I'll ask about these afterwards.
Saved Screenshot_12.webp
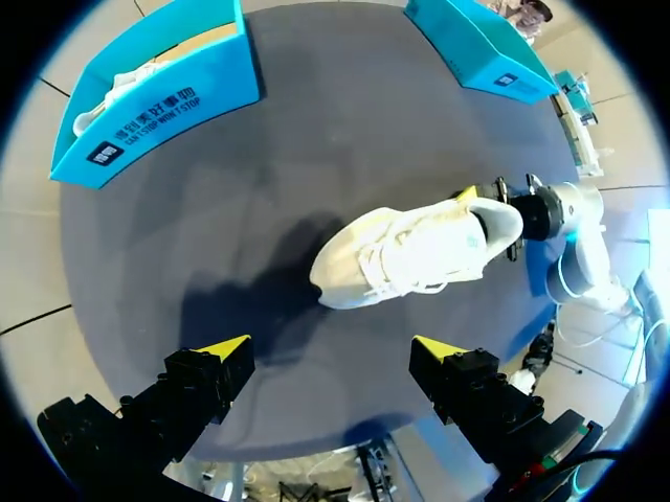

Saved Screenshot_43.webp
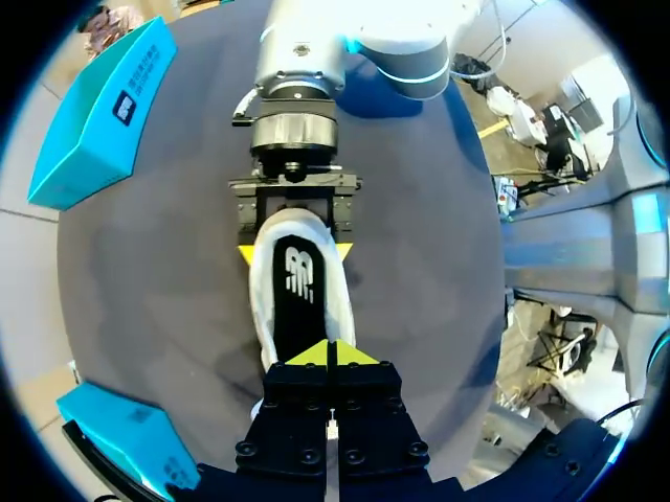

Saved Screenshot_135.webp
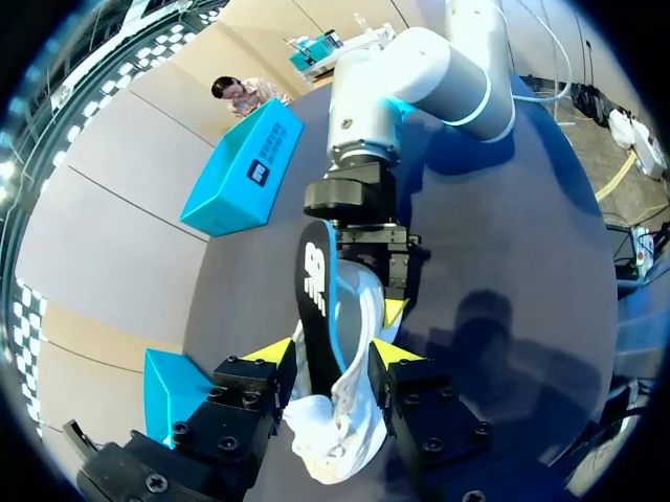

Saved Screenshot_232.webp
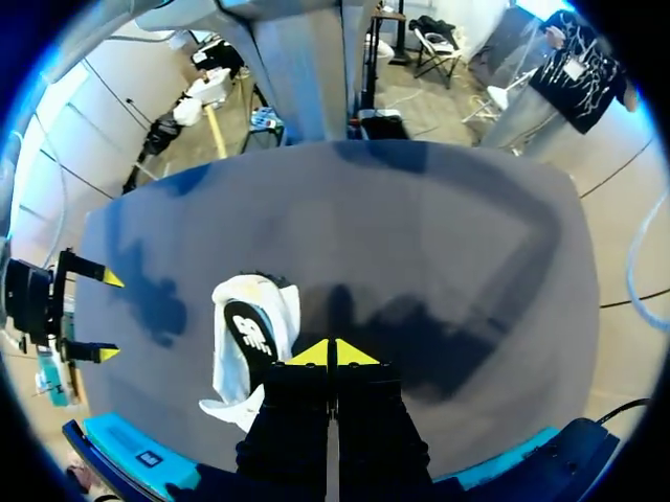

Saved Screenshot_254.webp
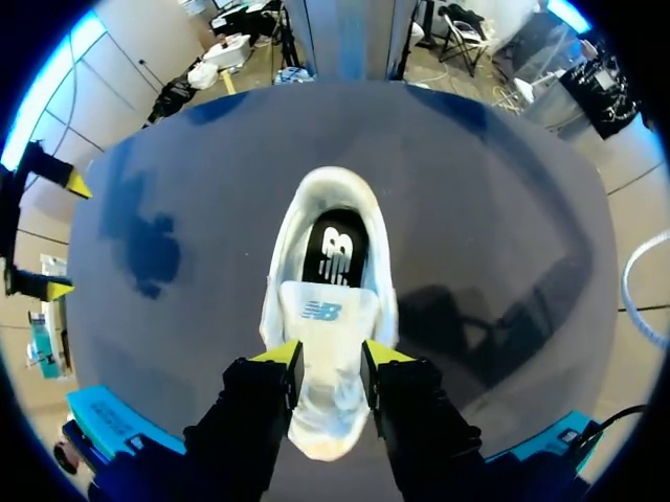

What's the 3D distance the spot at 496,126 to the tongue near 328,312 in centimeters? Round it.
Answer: 42 cm
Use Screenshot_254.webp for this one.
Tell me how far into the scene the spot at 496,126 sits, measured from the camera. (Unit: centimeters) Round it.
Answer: 26 cm
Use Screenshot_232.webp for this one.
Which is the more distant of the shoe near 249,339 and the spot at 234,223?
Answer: the spot at 234,223
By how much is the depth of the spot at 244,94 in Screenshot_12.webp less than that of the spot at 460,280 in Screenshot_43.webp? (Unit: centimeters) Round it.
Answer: 7 cm
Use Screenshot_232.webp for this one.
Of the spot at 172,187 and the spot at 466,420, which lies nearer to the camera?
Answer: the spot at 466,420
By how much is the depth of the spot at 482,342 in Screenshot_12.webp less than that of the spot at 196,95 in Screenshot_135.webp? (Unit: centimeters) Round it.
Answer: 102 cm
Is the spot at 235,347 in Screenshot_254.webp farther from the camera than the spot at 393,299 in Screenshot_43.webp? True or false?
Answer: false
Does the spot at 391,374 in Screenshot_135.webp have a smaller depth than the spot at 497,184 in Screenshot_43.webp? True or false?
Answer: true
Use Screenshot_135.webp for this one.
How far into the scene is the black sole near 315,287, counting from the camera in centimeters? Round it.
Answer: 19 cm
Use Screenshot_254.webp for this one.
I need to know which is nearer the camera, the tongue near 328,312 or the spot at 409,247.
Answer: the tongue near 328,312
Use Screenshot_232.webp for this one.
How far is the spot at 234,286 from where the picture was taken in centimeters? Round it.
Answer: 21 cm
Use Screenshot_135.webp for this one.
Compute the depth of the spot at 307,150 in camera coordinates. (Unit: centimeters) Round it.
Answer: 53 cm
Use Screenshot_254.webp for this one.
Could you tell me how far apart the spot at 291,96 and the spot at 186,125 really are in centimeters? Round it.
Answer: 22 cm
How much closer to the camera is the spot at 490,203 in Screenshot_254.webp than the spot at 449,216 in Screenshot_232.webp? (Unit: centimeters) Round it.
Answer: 8 cm
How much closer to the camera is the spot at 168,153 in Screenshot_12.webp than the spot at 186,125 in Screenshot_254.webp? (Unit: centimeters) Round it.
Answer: 5 cm
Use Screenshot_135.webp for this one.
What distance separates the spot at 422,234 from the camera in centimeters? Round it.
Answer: 28 cm
